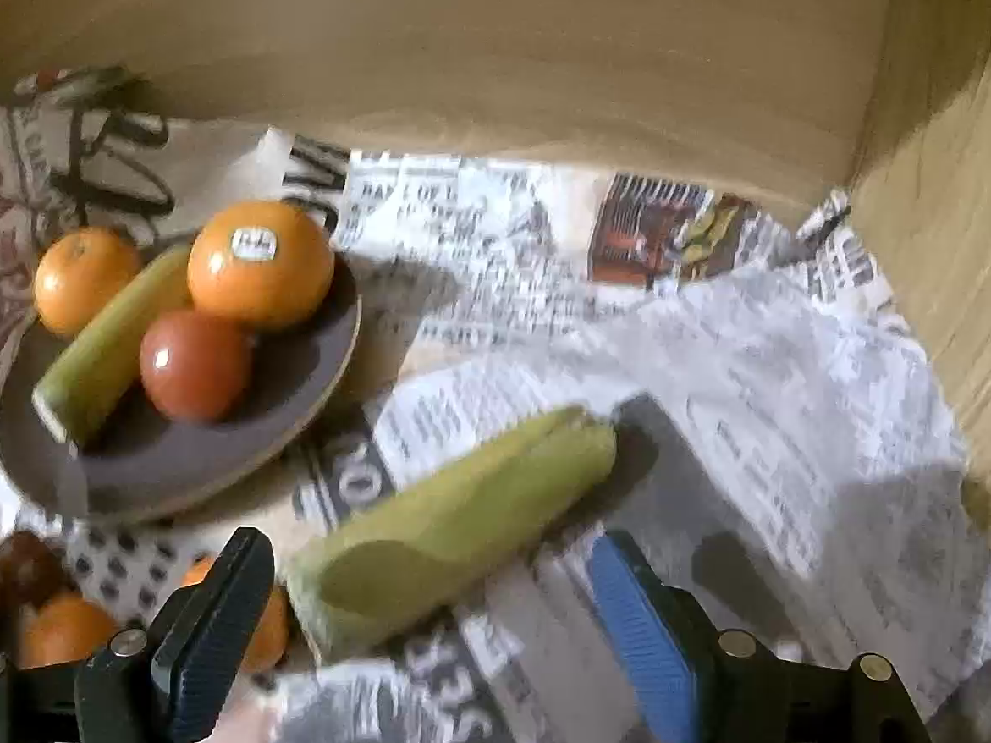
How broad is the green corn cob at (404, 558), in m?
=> Somewhere near 0.034 meters.
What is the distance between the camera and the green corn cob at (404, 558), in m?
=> Around 0.137 meters.
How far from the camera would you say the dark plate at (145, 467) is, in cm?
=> The dark plate at (145, 467) sits about 18.8 centimeters away.
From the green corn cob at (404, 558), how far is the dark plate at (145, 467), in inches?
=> About 4.7 inches apart.
